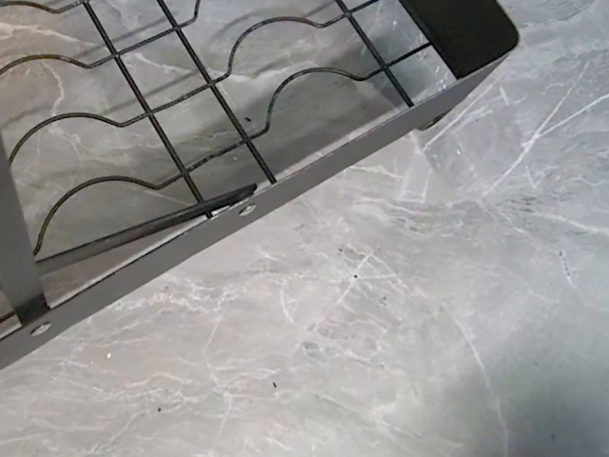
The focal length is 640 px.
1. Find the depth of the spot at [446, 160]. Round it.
Approx. 38 cm
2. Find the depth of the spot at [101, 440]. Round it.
Approx. 29 cm
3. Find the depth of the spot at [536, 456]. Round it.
Approx. 35 cm
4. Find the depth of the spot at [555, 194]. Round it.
Approx. 39 cm
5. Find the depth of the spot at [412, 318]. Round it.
Approx. 35 cm
